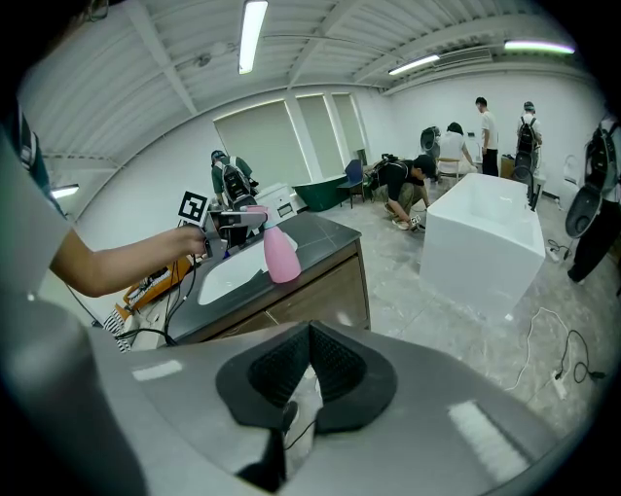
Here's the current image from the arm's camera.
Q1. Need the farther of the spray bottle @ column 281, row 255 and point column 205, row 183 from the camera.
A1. Point column 205, row 183

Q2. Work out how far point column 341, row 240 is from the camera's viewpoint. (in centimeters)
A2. 51.6cm

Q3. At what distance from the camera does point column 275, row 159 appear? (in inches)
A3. 121.2in

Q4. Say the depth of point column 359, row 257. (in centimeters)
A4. 55.5cm

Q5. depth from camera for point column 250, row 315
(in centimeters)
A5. 43.9cm

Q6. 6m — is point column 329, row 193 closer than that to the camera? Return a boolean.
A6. True

